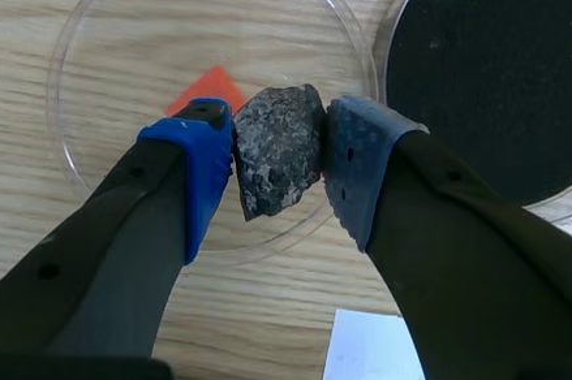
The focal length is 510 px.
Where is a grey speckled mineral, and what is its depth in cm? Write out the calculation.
Location: (278, 152)
Endpoints: (275, 89), (287, 206)
Span in the image = √((287 - 275)² + (206 - 89)²) = 118 px
Physical span ≈ 3.2 cm
Depth = focal length · physical span / span in the image = 510 · 3.2 / 118 = 13.8 cm
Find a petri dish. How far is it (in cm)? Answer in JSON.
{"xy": [188, 7], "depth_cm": 15.1}
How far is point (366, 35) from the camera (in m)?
0.16
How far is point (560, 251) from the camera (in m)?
0.08
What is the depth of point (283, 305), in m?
0.17
